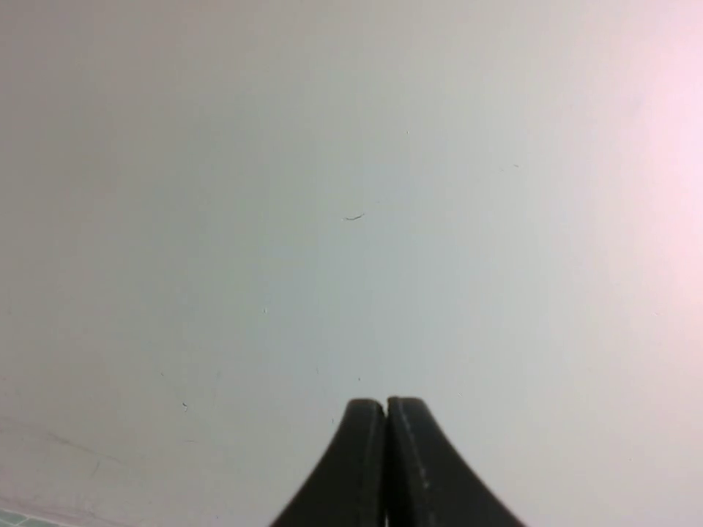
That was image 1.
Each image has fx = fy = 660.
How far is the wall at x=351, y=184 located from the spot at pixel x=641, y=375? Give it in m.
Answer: 0.389 metres
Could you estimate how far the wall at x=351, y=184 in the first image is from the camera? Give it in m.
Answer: 0.746 metres
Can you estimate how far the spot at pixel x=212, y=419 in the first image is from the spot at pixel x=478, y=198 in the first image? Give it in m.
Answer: 0.414 metres
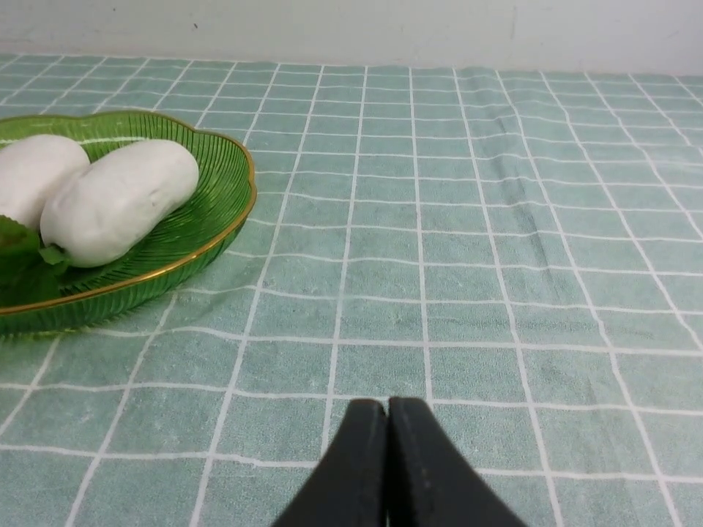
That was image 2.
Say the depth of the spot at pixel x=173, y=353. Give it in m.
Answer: 0.345 metres
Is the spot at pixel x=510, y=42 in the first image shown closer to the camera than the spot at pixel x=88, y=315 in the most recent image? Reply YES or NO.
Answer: NO
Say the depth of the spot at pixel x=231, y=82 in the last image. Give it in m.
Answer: 0.693 metres
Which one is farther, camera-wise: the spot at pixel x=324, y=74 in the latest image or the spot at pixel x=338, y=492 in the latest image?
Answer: the spot at pixel x=324, y=74 in the latest image
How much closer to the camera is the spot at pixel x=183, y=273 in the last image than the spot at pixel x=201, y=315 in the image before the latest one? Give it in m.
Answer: 0.416 metres
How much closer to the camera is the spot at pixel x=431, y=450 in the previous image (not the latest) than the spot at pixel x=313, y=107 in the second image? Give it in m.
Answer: 0.546 metres
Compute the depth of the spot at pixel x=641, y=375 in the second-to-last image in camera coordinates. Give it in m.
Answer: 0.737 metres
